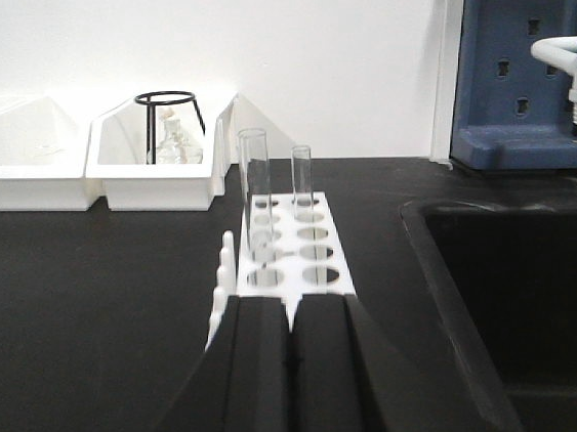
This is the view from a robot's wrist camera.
the white test-tube rack @ <290, 259> vs the black sink @ <514, 274>, which is further away
Answer:
the black sink
the blue pegboard @ <514, 58> vs the spot at <573, 223>, which is further away
Answer:
the blue pegboard @ <514, 58>
the spot at <461, 359> vs the spot at <240, 344>, which is further away
Answer:
the spot at <461, 359>
the spot at <289, 232> vs the spot at <509, 120>, which is further away
Answer:
the spot at <509, 120>
please estimate depth for the spot at <411, 73>
(Unit: m)
Answer:
0.772 m
